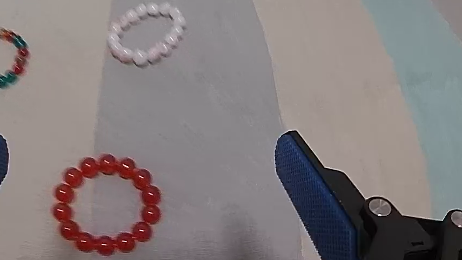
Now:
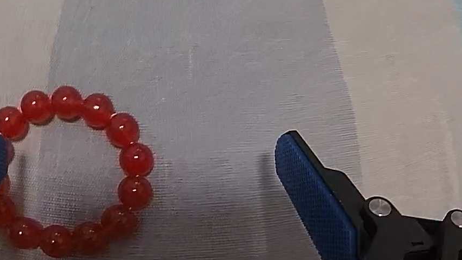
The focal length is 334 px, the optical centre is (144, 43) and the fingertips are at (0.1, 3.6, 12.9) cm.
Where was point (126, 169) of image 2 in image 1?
[145, 202]
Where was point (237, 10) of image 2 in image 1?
[214, 99]
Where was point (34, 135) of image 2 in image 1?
[87, 184]
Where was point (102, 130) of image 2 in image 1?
[129, 178]
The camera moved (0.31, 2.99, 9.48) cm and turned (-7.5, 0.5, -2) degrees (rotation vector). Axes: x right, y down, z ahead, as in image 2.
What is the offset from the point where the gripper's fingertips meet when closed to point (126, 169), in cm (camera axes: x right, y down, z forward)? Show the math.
Same point in image 1: (145, 202)
Lens distortion: too large to triangulate
Depth by eye: about 12.6 cm
Right of the camera: about -0.7 cm
Down from the camera: about 5.0 cm
Offset = (right, down, depth) - fingertips = (-0.7, 5.0, 12.6) - (0.1, 3.6, 12.9) = (-0.8, 1.4, -0.3) cm
Between the fingers? maybe
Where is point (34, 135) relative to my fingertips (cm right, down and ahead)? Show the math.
Same point in image 1: (87, 184)
Lens distortion: significant, but it mostly cancels in the depth
Without the rotation = (87, 184) rotated by (7.5, -0.5, 2) degrees = (83, 133)
Shift in x = 83 - 34 = 49 px
Pixels from centre = 83 - 144 = -61 px
Depth = (focal length * move right - pixels from centre * move ahead) / shift = (334 * 0.31 - (-61) * 9.48) / 49 = (103.54 - (-578.28)) / 49 = 681.82 / 49 = 13.9 cm
Right of the camera: about -4.9 cm
Down from the camera: about 4.1 cm
Offset = (right, down, depth) - fingertips = (-4.9, 4.1, 13.9) - (0.1, 3.6, 12.9) = (-5.0, 0.5, 1.0) cm
Between the fingers? no
